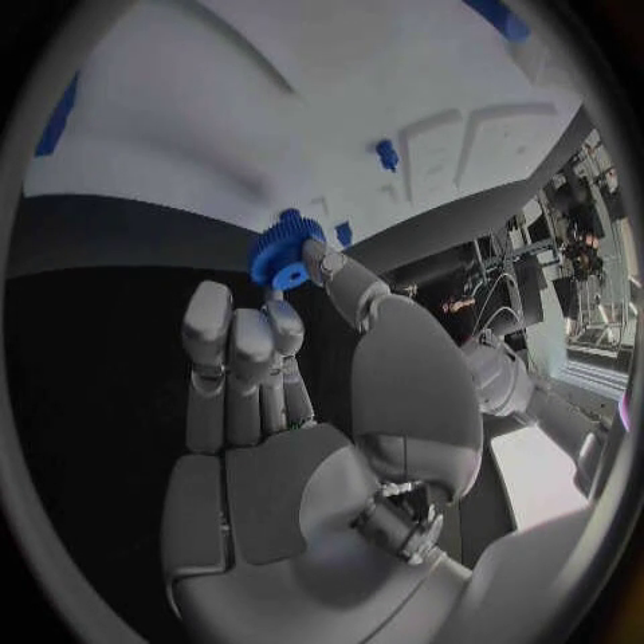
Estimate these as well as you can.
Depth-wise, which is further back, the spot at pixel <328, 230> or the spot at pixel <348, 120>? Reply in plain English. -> Between the spot at pixel <328, 230> and the spot at pixel <348, 120>, the more distant from the lens is the spot at pixel <328, 230>.
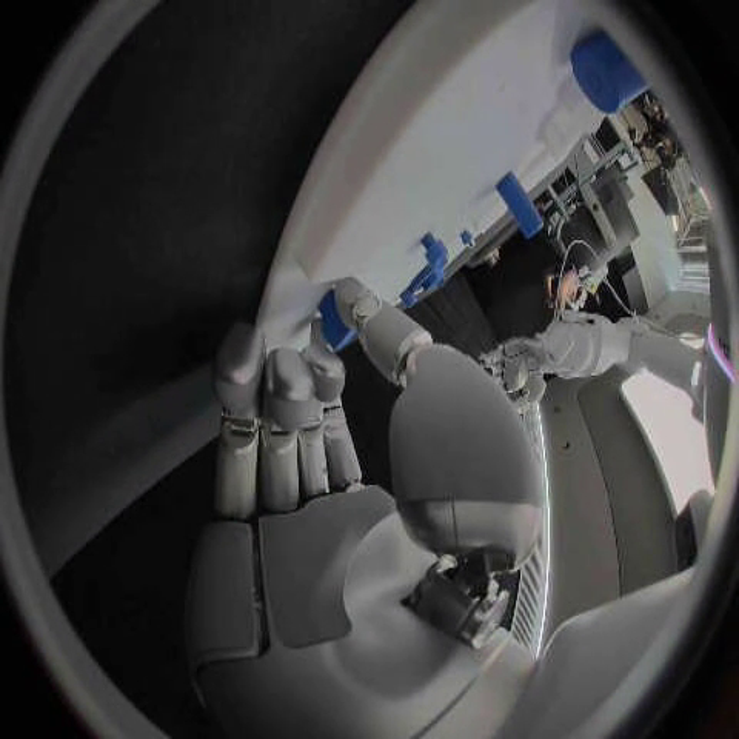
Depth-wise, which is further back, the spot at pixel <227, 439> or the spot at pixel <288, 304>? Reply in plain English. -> Between the spot at pixel <227, 439> and the spot at pixel <288, 304>, the more distant from the lens is the spot at pixel <288, 304>.
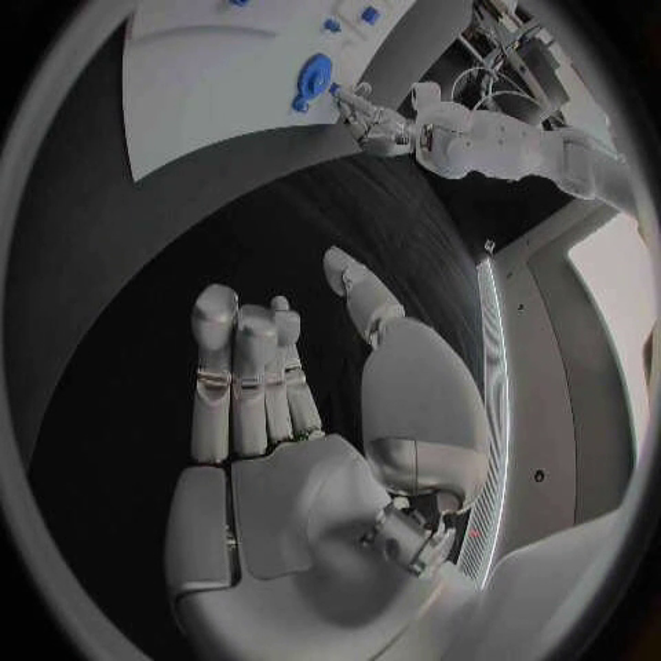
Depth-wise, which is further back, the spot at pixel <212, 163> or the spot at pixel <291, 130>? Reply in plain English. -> Between the spot at pixel <212, 163> and the spot at pixel <291, 130>, the more distant from the lens is the spot at pixel <291, 130>.
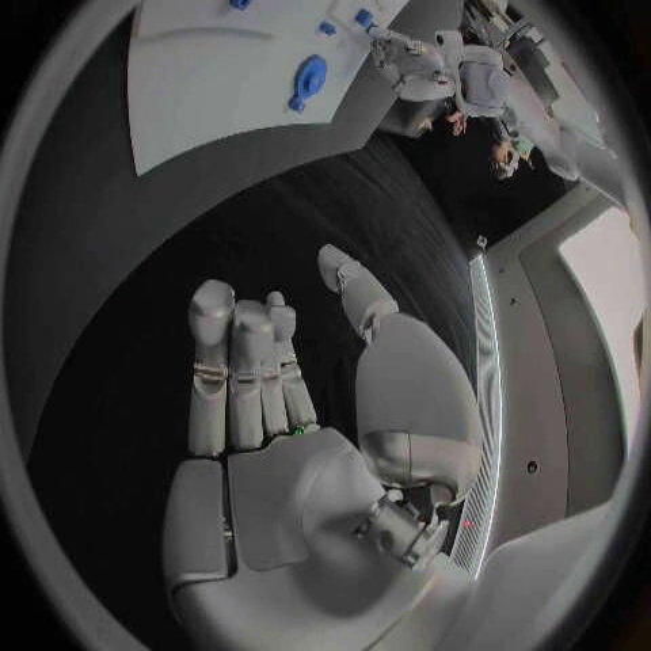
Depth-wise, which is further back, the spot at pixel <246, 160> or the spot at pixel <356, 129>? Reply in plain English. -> Between the spot at pixel <246, 160> and the spot at pixel <356, 129>, the more distant from the lens is the spot at pixel <356, 129>.
